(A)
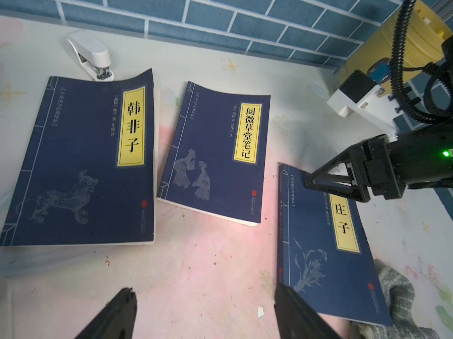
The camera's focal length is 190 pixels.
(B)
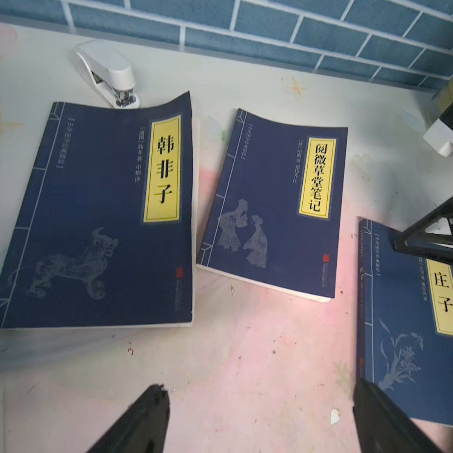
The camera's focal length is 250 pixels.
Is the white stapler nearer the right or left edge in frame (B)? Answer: left
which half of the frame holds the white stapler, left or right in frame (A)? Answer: left
